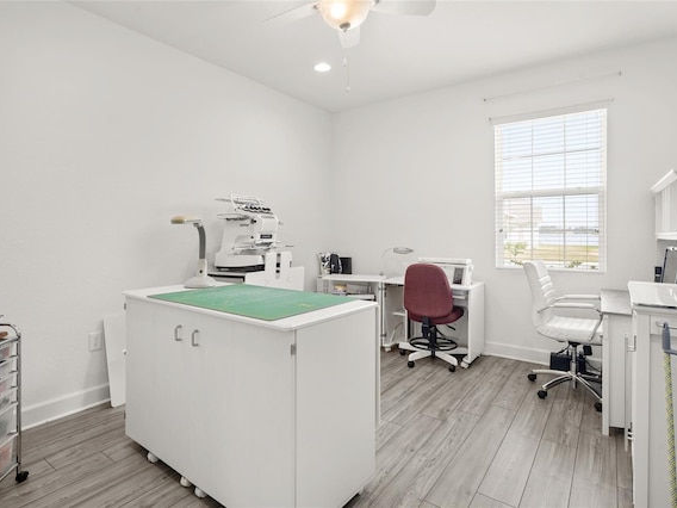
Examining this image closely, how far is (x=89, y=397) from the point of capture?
272 centimetres

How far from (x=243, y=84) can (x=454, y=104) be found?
2.32m

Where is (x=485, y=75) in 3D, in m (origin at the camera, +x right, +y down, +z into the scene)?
(1.54, -1.87, 3.97)

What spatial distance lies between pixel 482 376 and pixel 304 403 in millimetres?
2545

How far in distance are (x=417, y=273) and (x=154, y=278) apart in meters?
2.38

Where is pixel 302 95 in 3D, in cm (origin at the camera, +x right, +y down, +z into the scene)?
(-45, -191, 448)

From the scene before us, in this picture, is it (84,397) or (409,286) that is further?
(409,286)

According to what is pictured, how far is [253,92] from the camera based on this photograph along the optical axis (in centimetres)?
400

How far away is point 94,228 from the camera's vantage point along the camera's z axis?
273 centimetres

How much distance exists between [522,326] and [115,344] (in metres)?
3.77

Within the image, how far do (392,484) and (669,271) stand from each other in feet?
8.55

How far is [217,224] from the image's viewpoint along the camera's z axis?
360 cm

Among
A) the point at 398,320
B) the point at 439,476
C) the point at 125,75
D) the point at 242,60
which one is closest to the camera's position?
the point at 439,476

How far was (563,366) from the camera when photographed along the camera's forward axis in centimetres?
330

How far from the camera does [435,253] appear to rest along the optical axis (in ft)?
14.3

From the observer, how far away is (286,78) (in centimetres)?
394

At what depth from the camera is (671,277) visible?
2836mm

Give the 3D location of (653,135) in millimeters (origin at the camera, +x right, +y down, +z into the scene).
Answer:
(2710, -1022, 3334)

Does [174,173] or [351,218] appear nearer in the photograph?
[174,173]

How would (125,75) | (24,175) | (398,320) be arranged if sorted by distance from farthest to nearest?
1. (398,320)
2. (125,75)
3. (24,175)

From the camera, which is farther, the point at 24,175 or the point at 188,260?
the point at 188,260

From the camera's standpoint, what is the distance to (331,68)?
12.3 feet

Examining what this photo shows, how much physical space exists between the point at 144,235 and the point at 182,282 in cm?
56
